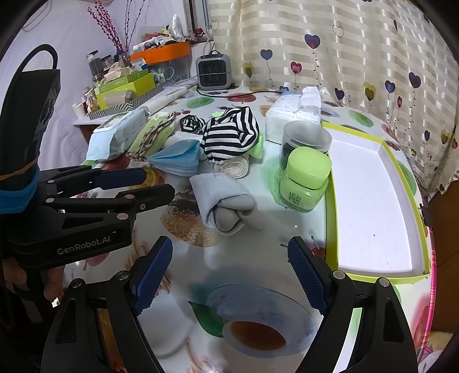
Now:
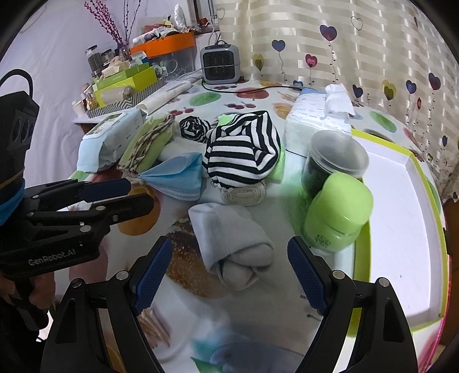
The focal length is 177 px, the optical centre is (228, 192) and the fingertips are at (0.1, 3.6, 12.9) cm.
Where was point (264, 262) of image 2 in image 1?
[247, 207]
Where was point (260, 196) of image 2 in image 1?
[244, 170]
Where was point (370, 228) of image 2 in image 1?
[334, 188]
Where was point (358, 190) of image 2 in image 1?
[320, 156]
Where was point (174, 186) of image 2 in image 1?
[177, 165]
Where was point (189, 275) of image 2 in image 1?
[189, 230]
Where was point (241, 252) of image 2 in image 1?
[229, 199]
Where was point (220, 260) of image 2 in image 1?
[213, 207]
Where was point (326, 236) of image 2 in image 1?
[297, 193]
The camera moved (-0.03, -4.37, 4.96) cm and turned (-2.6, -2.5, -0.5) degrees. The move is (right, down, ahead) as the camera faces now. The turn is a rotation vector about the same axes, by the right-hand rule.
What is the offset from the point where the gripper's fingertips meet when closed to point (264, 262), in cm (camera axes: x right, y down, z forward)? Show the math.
In image 1: (247, 207)
Lens distortion: too large to triangulate
Depth ~ 11.8 cm
Right of the camera ~ 2.6 cm
Down from the camera ~ 5.0 cm
From the fingertips = (right, down, depth) - fingertips = (2.6, 5.0, 11.8) - (0.1, 3.6, 12.9) = (2.5, 1.4, -1.1) cm
Would the fingertips close on that exact spot? maybe
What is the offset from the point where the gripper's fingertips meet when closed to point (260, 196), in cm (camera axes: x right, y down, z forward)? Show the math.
In image 1: (244, 170)
Lens distortion: small
With the camera's turn undone = (244, 170) rotated by (2.6, 2.5, 0.5) degrees = (252, 162)
Shift in y = 162 - 196 = -34 px
Pixels from centre = 162 - 192 = -30 px
Depth = (focal length * move down - pixels from centre * move ahead) / shift = (177 * (-4.37) - (-30) * 4.96) / (-34) = (-773.49 - (-148.8)) / (-34) = -624.69 / (-34) = 18.4 cm
Right of the camera = (x - centre x) * depth / focal length = (260 - 228) * 18.4 / 177 = 3.3 cm
Down from the camera = (y - centre y) * depth / focal length = (196 - 192) * 18.4 / 177 = 0.4 cm
From the fingertips = (right, down, depth) - fingertips = (3.3, 0.4, 18.4) - (0.1, 3.6, 12.9) = (3.2, -3.2, 5.5) cm
Would the fingertips close on that exact spot? no
